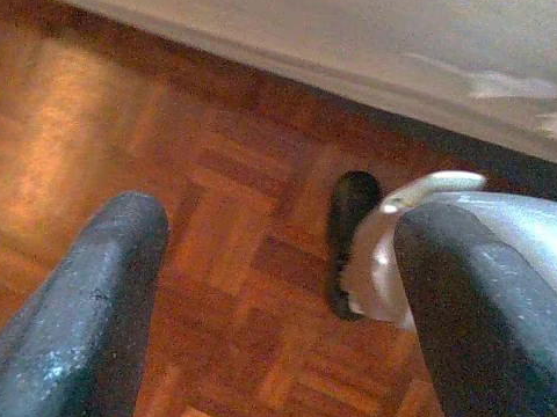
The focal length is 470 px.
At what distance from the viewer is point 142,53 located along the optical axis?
631mm

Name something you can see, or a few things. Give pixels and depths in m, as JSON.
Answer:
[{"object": "parquet floor", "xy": [27, 151], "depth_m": 0.652}]

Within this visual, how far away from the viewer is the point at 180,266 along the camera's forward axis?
671 millimetres

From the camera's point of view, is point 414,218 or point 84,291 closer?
point 84,291

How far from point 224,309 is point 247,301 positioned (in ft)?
0.119

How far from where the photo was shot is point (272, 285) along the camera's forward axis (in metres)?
0.673

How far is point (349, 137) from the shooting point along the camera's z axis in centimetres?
64.5

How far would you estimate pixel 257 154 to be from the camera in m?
0.650

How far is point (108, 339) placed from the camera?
6.1cm

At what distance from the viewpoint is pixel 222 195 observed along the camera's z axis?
0.659m

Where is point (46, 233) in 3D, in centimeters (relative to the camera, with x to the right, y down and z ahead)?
(-34.0, 3.7, 66.5)

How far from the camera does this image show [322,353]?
2.249 feet

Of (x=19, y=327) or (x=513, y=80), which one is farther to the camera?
(x=513, y=80)

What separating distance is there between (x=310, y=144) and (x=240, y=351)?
12.44 inches

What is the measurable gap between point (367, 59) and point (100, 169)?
1.462 feet

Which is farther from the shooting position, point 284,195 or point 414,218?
point 284,195

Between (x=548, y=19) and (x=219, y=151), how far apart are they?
1.523 feet

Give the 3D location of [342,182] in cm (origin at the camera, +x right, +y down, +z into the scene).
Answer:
(8.7, -3.6, 65.5)
